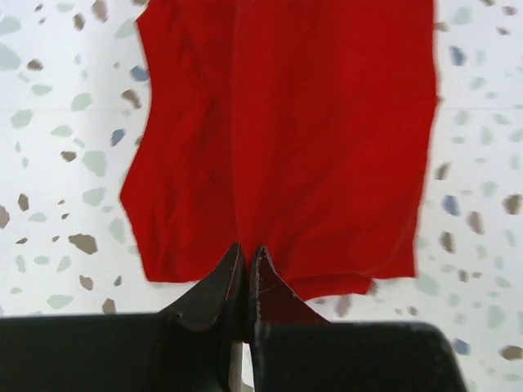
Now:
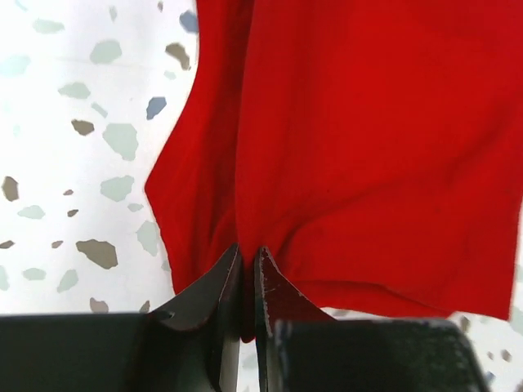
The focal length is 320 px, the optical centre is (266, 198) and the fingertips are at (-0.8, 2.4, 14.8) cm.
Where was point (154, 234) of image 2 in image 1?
[122, 228]
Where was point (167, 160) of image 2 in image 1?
[135, 173]
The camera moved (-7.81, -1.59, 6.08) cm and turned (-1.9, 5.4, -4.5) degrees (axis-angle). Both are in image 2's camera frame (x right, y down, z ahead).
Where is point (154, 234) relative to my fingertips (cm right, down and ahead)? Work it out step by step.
Same point in image 1: (122, 228)
Lens distortion: small
Without the rotation = (122, 228) rotated by (1.9, -5.4, 4.5) degrees = (83, 205)
Shift in x = 83 − 154 = -71 px
Pixels from centre = 83 − 266 = -183 px
Depth = (focal length × move right − pixels from centre × move ahead) / shift = (320 × (-7.81) − (-183) × 6.08) / (-71) = (-2499.2 − (-1112.64)) / (-71) = -1386.56 / (-71) = 19.5 cm
Right of the camera = (x − centre x) × depth / focal length = (154 − 266) × 19.5 / 320 = -6.8 cm
Down from the camera = (y − centre y) × depth / focal length = (234 − 198) × 19.5 / 320 = 2.2 cm
From the fingertips = (right, down, depth) − fingertips = (-6.8, 2.2, 19.5) − (-0.8, 2.4, 14.8) = (-6.0, -0.2, 4.7) cm
Between the fingers? no
